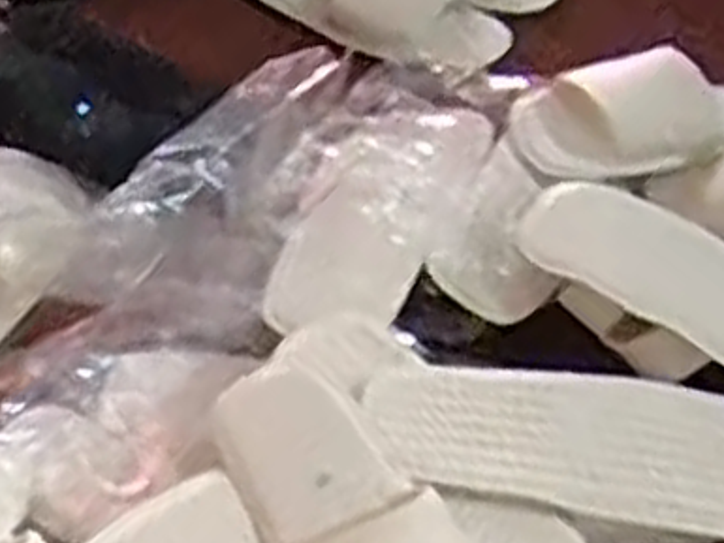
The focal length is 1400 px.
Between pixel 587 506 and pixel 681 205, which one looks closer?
pixel 587 506

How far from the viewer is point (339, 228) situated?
3.054ft

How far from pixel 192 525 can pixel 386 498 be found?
0.109 metres

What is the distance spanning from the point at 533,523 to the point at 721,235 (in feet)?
0.924

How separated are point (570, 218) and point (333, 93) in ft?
0.666

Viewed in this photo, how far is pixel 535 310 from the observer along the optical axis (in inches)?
36.96

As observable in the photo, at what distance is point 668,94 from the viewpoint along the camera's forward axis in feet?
3.336

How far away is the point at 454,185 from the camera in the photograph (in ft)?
3.146

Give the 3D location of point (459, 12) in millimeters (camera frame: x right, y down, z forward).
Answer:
(85, -226, 1210)

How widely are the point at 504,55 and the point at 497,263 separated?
1.035 feet

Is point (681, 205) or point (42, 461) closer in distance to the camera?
point (42, 461)

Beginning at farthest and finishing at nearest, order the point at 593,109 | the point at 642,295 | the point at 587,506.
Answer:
the point at 593,109 → the point at 642,295 → the point at 587,506

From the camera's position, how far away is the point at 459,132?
1.010m

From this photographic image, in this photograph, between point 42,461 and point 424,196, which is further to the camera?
point 424,196

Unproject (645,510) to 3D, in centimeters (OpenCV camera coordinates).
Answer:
(16.7, 14.0, 82.9)

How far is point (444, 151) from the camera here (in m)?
0.981

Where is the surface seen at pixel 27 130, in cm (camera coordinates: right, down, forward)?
(-26.6, -11.2, 110.9)

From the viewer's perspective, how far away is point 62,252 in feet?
2.953

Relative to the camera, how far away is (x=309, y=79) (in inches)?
39.98

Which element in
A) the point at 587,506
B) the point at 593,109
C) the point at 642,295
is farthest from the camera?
the point at 593,109

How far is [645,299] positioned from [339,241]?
0.204 m

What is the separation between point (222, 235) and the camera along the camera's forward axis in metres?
0.923

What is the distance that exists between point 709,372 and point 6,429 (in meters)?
0.449
